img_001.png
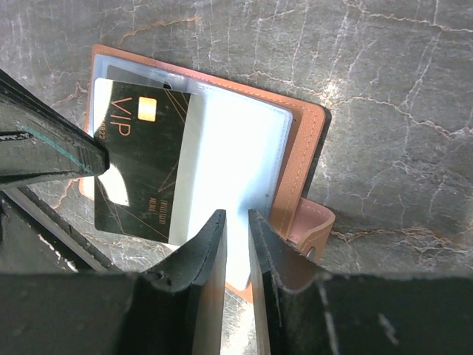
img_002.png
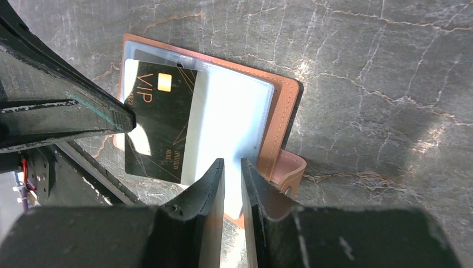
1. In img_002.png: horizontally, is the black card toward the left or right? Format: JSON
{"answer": "left"}
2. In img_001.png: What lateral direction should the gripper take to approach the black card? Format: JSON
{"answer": "left"}
